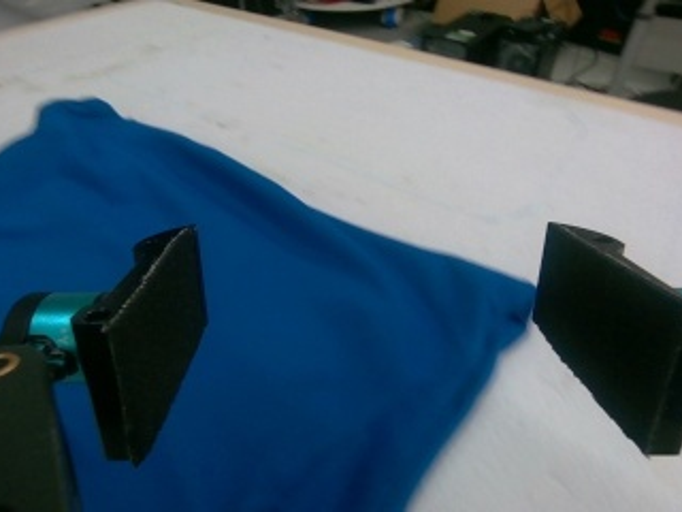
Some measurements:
Farther one, point [646, 400] or point [256, 476]?
[1] point [646, 400] [2] point [256, 476]
[2] point [256, 476]
What's the difference between how far point [472, 442] is and how far point [79, 357] is from the camera?
[1] 5.5 centimetres [2] 18.1 centimetres [3] 10.0 centimetres [4] 3.0 centimetres
[3] 10.0 centimetres
Is the camera closer to point [440, 338] than to point [521, 269]?
[1] No [2] Yes
[2] Yes
Point [504, 82] — depth?
[1] 11.6 centimetres [2] 79.7 centimetres [3] 22.1 centimetres [4] 42.0 centimetres
[4] 42.0 centimetres
